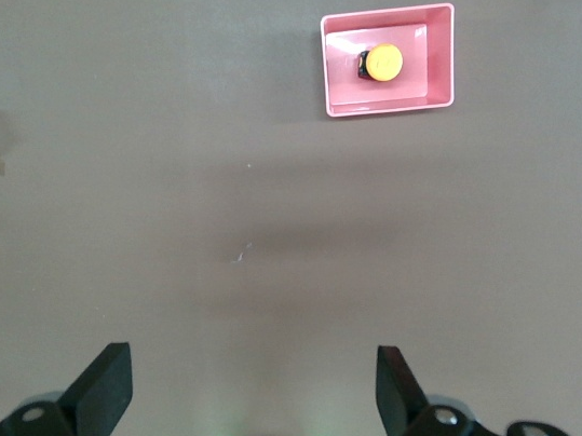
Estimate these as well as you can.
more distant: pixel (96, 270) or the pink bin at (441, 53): pixel (96, 270)
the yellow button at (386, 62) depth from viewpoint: 44.6 centimeters
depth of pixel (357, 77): 52.8 centimeters
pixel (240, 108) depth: 54.0 centimeters
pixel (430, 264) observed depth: 60.5 centimeters
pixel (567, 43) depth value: 51.5 centimeters
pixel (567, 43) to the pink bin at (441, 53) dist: 17.5 centimeters
